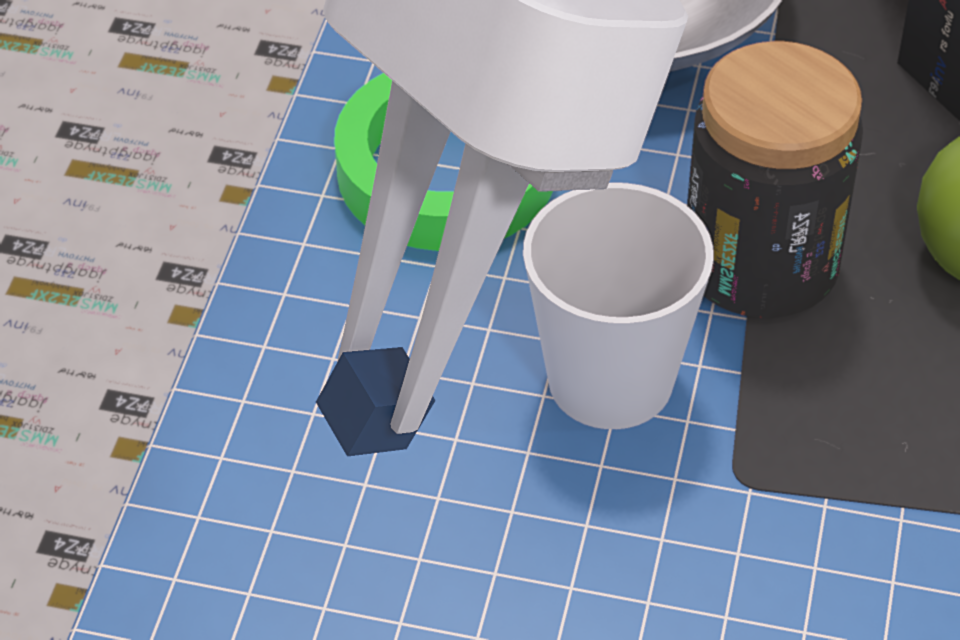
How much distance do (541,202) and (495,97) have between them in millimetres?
525

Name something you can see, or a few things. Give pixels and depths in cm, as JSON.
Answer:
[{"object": "cup", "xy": [615, 276], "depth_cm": 98.8}, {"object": "block", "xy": [366, 400], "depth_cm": 61.4}]

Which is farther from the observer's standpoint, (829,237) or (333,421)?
(829,237)

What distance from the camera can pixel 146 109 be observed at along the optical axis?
2.279 m

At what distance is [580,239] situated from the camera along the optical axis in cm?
97.0

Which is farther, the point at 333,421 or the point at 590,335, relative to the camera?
the point at 590,335

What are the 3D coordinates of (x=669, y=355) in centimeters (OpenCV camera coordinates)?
(8.1, 1.5, 94.2)

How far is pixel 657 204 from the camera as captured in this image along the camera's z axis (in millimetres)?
955

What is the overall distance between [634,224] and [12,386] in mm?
1189

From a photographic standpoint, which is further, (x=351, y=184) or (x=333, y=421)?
(x=351, y=184)

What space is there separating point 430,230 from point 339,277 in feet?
0.157

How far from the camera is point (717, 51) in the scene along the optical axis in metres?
1.087

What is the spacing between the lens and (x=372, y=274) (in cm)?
61.9

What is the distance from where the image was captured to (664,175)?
108.0 cm

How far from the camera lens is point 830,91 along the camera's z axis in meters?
0.953

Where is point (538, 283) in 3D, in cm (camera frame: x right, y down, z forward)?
(2.4, -1.5, 92.0)

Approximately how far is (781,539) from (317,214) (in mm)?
281

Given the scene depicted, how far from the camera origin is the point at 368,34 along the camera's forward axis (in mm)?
573
